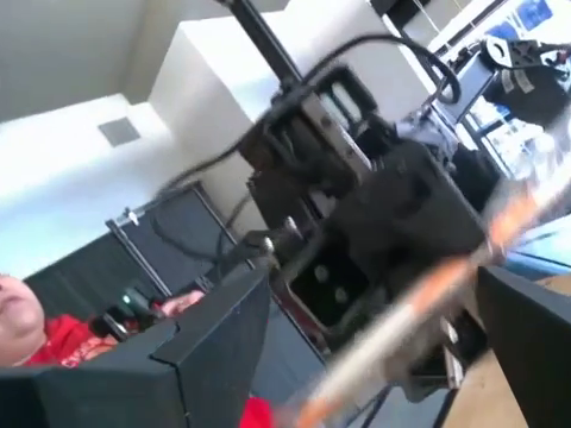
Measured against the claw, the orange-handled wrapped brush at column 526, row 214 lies right.
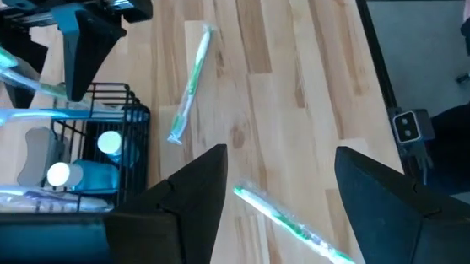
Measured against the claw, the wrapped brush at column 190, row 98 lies left.
